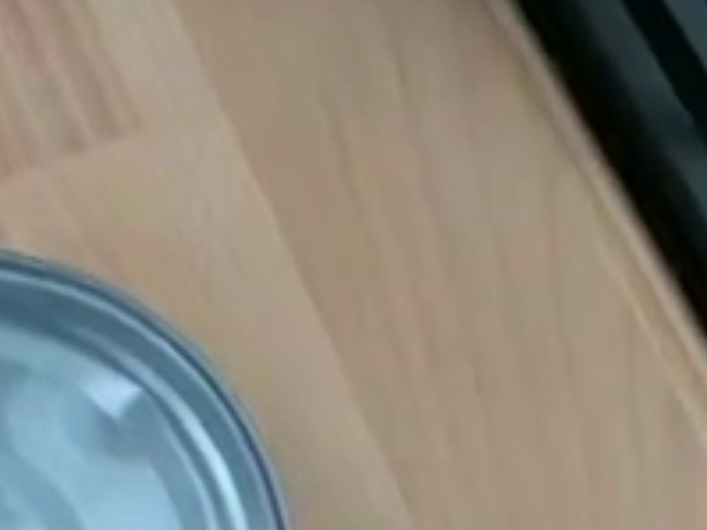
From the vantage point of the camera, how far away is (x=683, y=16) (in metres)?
0.186

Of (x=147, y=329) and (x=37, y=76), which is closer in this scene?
(x=147, y=329)

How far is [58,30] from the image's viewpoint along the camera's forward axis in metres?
0.193

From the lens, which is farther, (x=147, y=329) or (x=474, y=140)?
(x=474, y=140)

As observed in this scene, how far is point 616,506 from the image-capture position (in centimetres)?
15.6

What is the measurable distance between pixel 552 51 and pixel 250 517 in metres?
0.091

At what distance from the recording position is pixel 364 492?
15.8 centimetres

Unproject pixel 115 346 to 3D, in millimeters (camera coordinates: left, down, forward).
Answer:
(31, 11, 150)

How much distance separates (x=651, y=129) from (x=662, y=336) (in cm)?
3.3

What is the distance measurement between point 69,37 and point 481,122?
6.7cm

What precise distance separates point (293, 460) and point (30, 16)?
87 mm

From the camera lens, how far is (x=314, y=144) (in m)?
0.183

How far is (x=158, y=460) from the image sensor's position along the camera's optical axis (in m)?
0.149

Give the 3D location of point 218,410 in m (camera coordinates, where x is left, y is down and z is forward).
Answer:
(0.018, 0.019, 0.150)

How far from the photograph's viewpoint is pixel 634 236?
174 mm

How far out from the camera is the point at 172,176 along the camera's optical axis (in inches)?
7.11

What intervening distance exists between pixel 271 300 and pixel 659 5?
0.256 feet

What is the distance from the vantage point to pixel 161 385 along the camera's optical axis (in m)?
0.150

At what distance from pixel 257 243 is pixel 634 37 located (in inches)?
2.68

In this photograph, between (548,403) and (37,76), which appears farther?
(37,76)

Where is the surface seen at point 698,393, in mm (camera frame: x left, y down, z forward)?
(-50, 19, 163)
